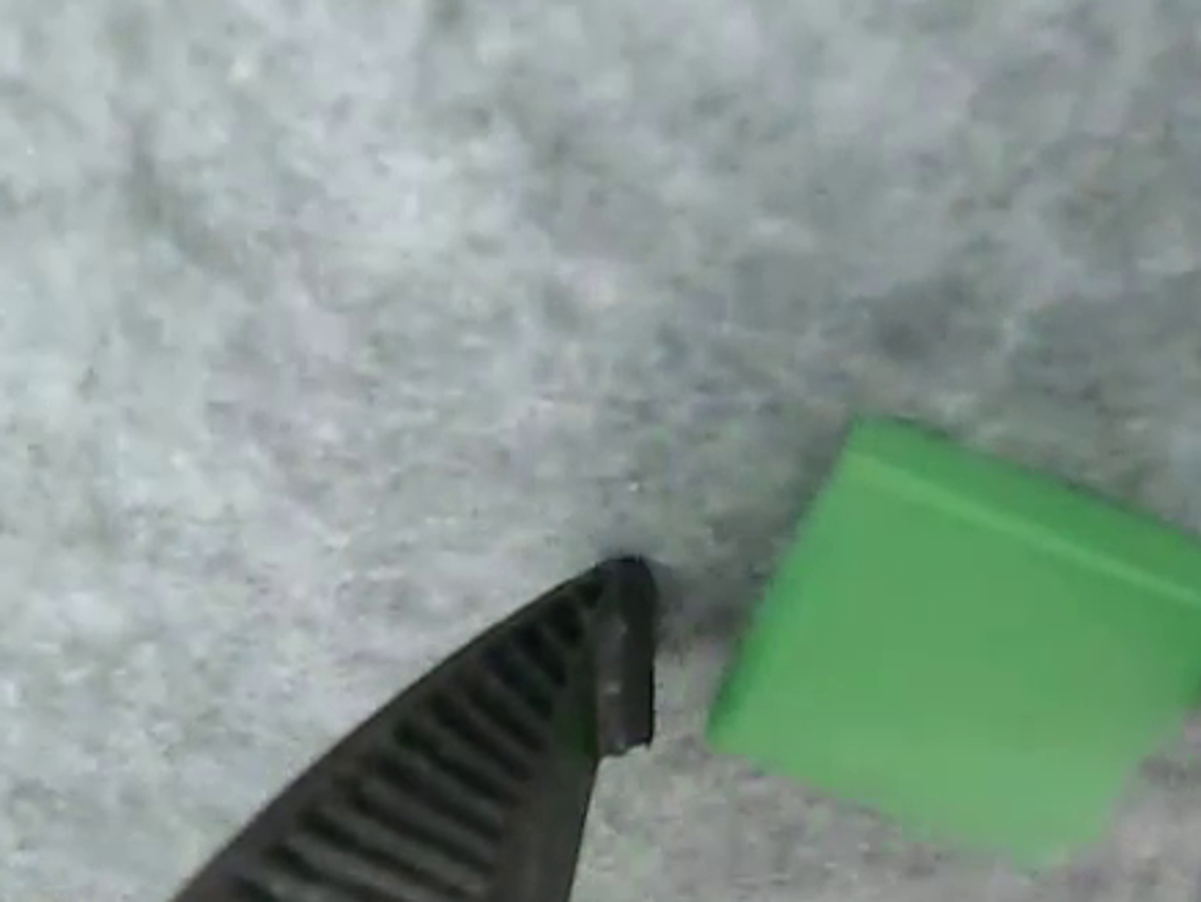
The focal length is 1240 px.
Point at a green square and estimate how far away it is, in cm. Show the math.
Location: (980, 637)
Opposite edges: (780, 571), (1172, 729)
Apparent size = sqrt((1172 - 780)^2 + (729 - 571)^2) = 423 px
Physical size ≈ 3.5 cm
Distance = focal length * physical size / apparent size = 1240 * 3.5 / 423 = 10.3 cm
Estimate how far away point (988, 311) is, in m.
0.096
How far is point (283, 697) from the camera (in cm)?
12.9
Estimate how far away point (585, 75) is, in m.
0.089
